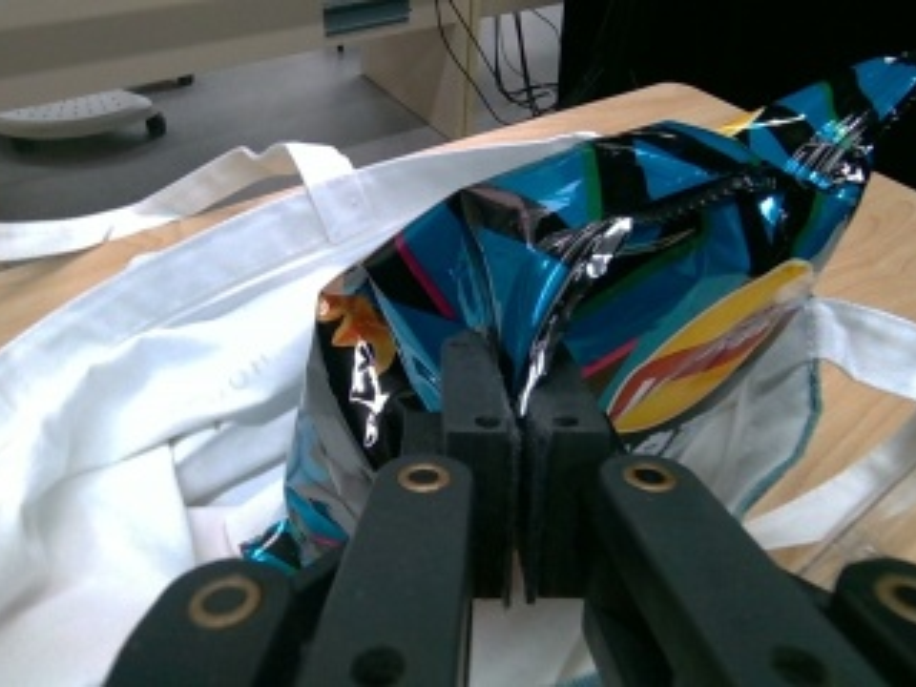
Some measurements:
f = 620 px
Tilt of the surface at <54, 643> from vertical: 73°
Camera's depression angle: 45°
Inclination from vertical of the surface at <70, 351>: 40°
